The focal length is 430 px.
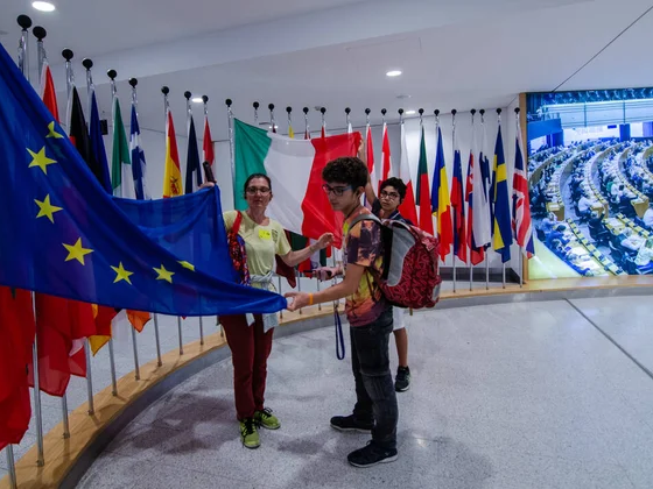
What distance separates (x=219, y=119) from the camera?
20.4 ft

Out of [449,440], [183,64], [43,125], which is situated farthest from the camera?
[183,64]

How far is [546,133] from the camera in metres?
5.59

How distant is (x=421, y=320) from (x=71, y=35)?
397cm

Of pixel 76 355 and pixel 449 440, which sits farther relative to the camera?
pixel 449 440

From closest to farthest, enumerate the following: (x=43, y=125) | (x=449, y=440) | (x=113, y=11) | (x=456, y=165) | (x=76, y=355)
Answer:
(x=43, y=125)
(x=76, y=355)
(x=449, y=440)
(x=113, y=11)
(x=456, y=165)

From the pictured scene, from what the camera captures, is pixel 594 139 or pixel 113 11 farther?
pixel 594 139

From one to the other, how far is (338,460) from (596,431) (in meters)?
1.35

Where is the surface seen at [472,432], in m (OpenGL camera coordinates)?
(0.76, -0.98, -2.25)

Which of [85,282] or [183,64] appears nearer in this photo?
[85,282]

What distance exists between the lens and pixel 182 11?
3.20 meters

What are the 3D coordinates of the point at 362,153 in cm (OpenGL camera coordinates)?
(30, 76, -360)

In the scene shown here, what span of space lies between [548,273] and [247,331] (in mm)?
4874

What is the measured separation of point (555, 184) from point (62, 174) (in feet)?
19.1

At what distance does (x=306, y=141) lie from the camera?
3438 mm

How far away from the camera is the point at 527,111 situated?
5.51m

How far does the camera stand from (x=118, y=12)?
313 cm

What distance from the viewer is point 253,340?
226 cm

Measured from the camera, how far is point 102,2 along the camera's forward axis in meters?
2.94

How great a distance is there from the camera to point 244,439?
2.19 metres

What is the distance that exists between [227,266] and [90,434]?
40.5 inches

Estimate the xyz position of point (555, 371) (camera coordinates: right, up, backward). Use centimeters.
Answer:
(159, -89, -299)

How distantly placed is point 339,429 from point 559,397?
137 cm
